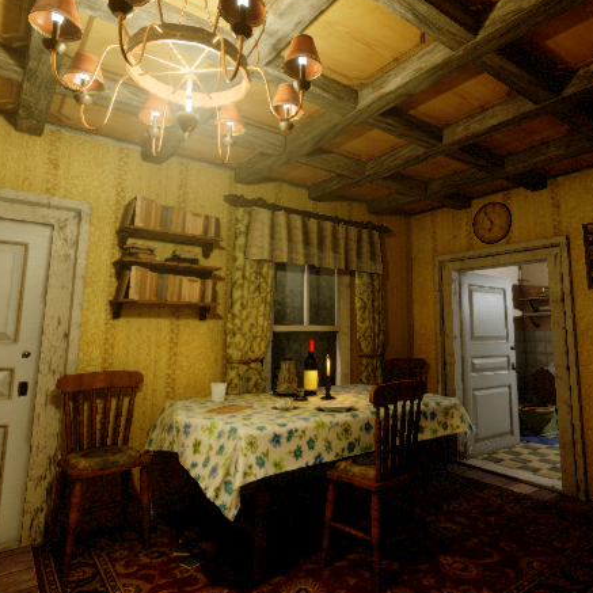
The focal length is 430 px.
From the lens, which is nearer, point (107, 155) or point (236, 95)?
point (236, 95)

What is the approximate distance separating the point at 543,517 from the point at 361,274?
2.65 metres

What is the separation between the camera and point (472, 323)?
5.00m

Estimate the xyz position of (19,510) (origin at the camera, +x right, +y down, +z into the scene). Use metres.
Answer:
(-1.82, 1.41, 3.17)

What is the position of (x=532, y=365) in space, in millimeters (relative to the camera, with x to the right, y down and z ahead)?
(3750, 1075, 6667)

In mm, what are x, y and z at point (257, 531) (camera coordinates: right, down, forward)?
(-211, 1342, 2641)

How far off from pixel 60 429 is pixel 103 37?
8.32 ft

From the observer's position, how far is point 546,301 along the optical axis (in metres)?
6.51

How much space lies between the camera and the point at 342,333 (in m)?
4.71

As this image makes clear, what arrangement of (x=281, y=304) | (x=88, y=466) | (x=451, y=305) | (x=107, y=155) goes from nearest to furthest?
(x=88, y=466)
(x=107, y=155)
(x=281, y=304)
(x=451, y=305)

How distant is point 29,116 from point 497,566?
13.5 ft

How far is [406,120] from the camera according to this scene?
2890 millimetres

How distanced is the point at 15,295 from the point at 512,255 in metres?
4.31

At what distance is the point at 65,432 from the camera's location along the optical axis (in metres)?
3.12

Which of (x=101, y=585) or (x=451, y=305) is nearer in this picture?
(x=101, y=585)

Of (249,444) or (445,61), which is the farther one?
(249,444)

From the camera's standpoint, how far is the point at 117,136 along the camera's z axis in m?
3.48

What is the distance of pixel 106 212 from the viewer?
3.48m

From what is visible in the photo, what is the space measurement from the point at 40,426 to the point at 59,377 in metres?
0.33

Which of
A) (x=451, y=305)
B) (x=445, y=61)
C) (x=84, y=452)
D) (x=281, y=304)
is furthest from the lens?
(x=451, y=305)

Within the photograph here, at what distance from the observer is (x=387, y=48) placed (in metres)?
2.22

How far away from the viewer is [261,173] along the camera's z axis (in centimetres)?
383

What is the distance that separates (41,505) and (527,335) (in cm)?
653
